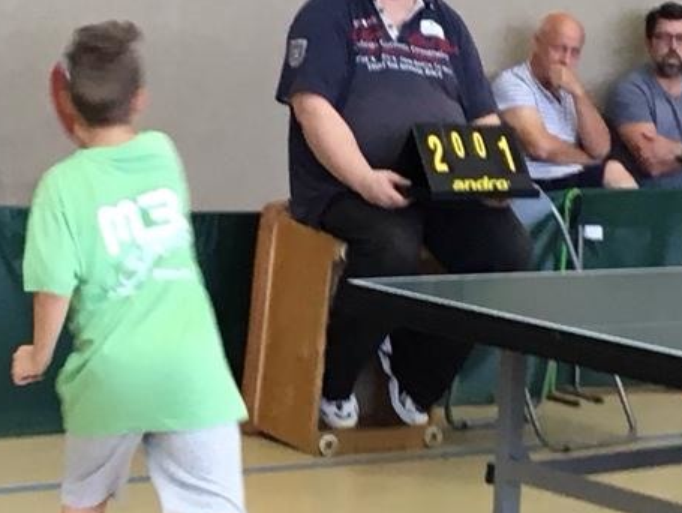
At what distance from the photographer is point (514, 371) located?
617 centimetres

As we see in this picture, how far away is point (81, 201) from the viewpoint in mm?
4886

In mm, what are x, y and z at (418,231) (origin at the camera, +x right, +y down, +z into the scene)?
(256, -82, 7959)

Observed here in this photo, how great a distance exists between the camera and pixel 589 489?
19.7 ft

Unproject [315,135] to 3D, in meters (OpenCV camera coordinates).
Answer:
(-0.08, -0.39, 7.88)

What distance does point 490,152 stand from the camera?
7.92 meters

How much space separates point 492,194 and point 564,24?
106 inches

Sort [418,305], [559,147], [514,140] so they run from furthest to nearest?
[559,147], [514,140], [418,305]

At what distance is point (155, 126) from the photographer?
1011 cm

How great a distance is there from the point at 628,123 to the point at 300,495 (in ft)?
12.9

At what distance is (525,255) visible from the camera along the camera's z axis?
8.11 m

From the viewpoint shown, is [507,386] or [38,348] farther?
[507,386]

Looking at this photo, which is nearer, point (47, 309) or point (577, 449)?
point (47, 309)

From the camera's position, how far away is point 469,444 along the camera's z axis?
8490mm

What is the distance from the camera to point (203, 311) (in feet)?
16.5

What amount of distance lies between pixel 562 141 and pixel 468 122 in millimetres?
2189

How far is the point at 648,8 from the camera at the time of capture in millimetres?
11520

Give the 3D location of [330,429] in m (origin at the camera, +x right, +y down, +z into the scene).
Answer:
(-0.04, 0.59, 8.18)

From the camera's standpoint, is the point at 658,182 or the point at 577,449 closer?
the point at 577,449

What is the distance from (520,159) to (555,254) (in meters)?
1.23

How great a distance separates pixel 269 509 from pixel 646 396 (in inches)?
108

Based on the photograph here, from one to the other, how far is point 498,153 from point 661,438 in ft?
4.71

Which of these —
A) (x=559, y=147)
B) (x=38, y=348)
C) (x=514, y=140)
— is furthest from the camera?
(x=559, y=147)
